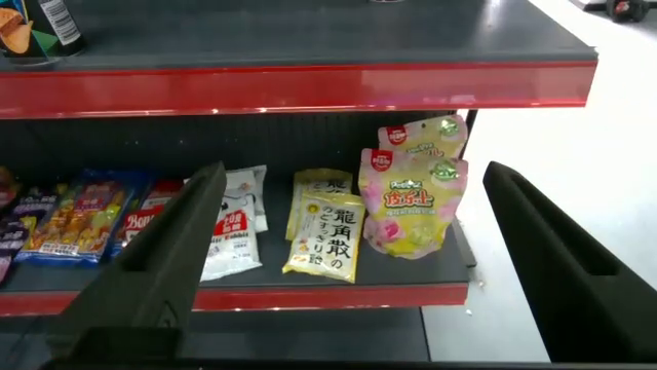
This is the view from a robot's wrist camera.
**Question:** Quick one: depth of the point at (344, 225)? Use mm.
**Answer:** 662

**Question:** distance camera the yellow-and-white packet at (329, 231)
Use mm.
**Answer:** 647

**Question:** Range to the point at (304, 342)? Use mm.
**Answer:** 939

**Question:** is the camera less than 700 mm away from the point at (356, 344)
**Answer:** no

